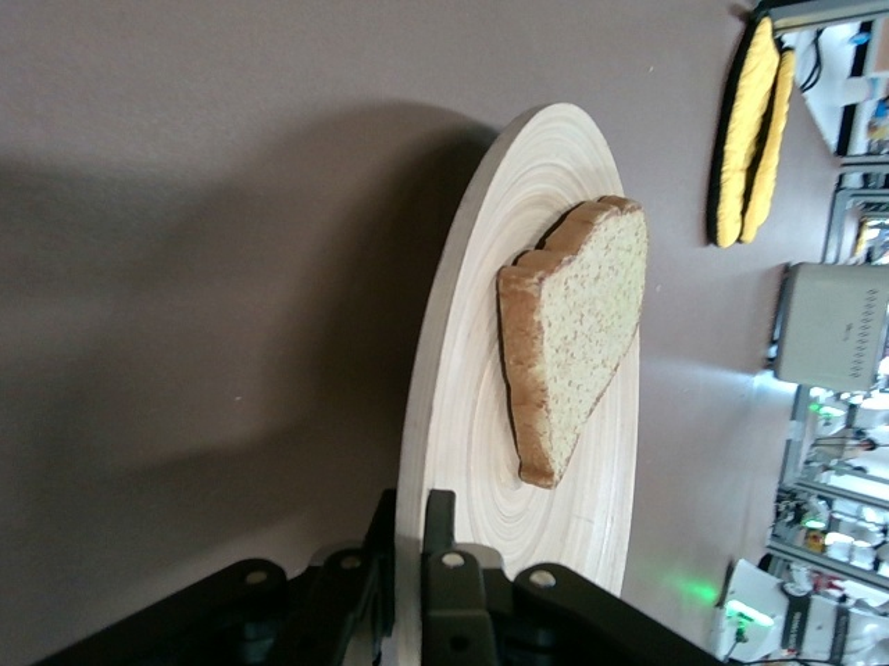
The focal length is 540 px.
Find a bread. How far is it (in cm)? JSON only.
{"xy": [570, 299], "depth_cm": 23.9}
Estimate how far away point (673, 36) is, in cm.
41.7
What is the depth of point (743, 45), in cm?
53.8
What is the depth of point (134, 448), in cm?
15.2
